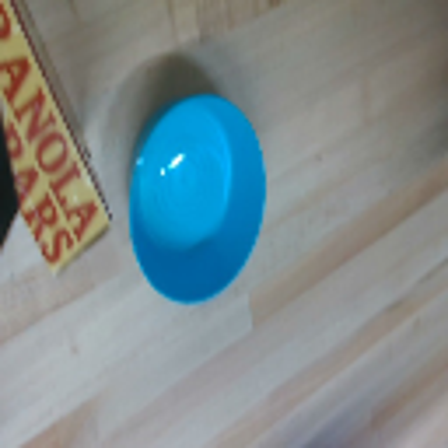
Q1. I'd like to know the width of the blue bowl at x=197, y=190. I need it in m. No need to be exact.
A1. approximately 0.11 meters

